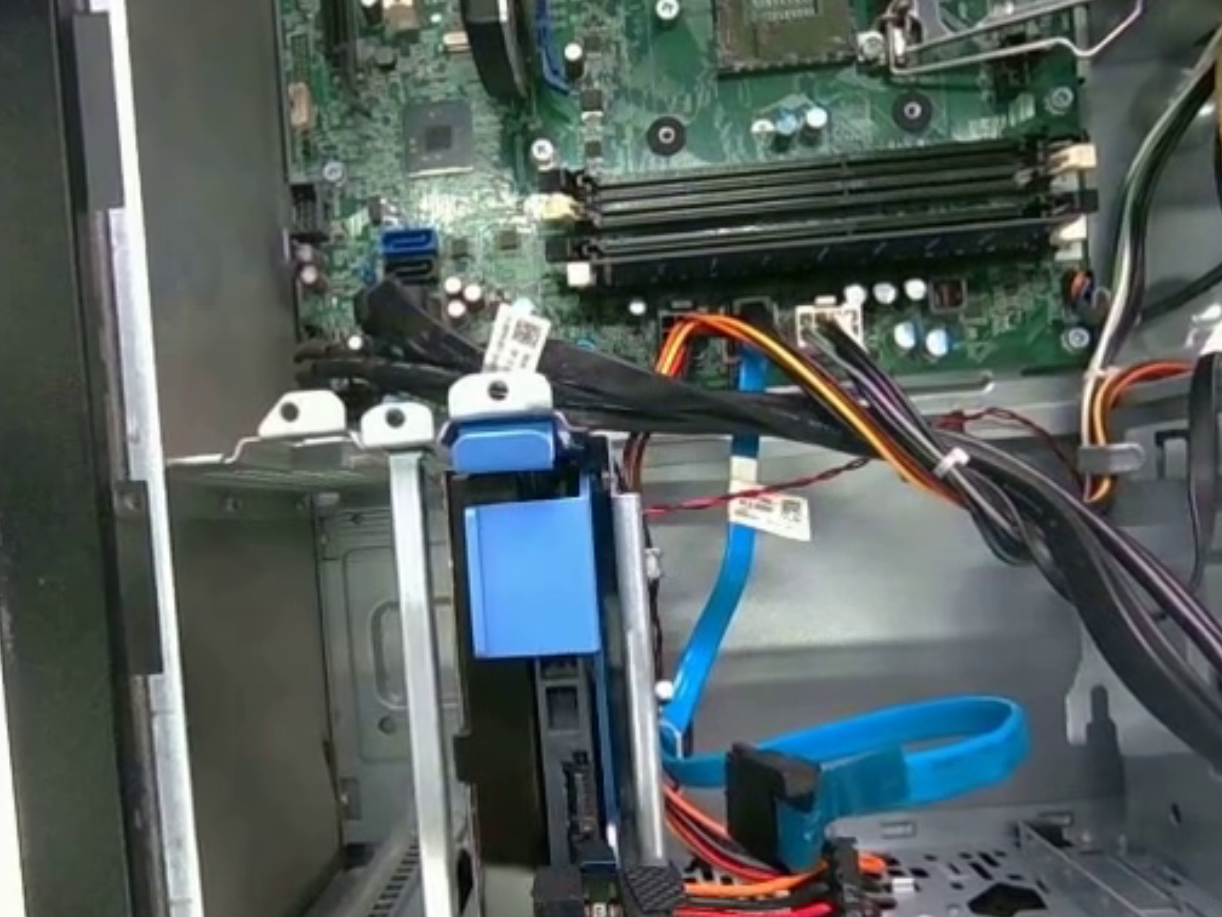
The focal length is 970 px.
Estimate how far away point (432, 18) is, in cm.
30.1
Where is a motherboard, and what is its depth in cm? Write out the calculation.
Position in the image: (624, 139)
Edges: (287, 160), (1092, 160)
Size in the image = 1092 - 287 = 805 px
Physical size ≈ 24.1 cm
Depth = focal length · physical size / size in the image = 970 · 24.1 / 805 = 29.0 cm
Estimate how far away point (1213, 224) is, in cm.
29.5
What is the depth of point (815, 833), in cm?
17.6
